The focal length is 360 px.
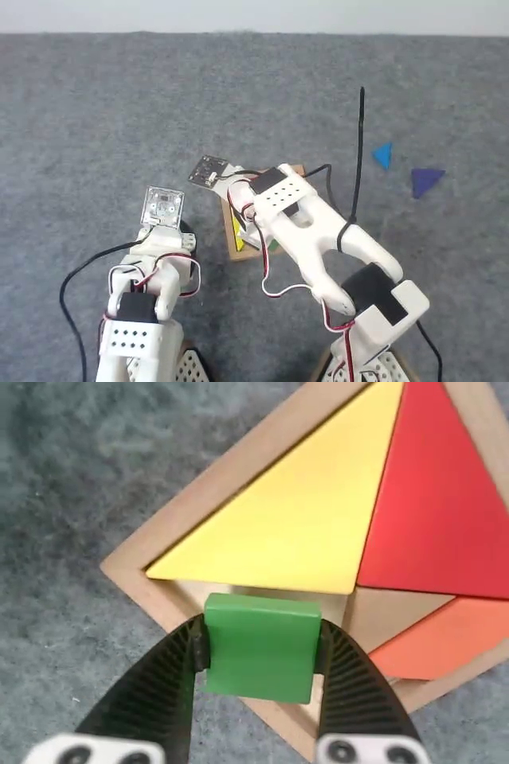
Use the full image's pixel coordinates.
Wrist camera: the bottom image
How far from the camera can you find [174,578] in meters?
0.122

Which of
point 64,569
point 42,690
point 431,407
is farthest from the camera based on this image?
point 42,690

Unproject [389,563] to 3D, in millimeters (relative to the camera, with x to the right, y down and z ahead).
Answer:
(47, -2, 122)

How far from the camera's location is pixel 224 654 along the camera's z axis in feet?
0.385

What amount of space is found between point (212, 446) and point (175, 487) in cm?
1.8

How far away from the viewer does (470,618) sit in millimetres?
134

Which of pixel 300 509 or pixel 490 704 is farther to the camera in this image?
pixel 490 704

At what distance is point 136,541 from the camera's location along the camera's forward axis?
118 mm

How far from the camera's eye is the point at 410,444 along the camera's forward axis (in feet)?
0.350

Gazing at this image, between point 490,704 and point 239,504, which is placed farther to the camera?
point 490,704

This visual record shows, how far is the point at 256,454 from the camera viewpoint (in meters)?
0.108

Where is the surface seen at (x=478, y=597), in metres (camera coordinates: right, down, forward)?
(0.082, 0.010, 0.130)

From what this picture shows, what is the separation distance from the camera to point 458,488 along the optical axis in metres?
0.113

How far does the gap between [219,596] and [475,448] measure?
3.53 inches

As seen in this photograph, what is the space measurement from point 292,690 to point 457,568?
2.74 inches

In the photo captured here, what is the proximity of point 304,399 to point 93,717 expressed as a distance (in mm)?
97

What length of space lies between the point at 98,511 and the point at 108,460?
17 mm

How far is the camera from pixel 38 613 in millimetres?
139

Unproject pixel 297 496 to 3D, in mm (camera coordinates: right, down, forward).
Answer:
(15, -22, 112)

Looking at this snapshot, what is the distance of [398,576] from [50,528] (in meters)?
0.120

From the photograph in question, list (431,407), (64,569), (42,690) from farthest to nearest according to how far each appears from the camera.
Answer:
(42,690) → (64,569) → (431,407)

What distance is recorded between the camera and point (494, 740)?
6.77 inches

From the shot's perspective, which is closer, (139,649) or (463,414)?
(463,414)
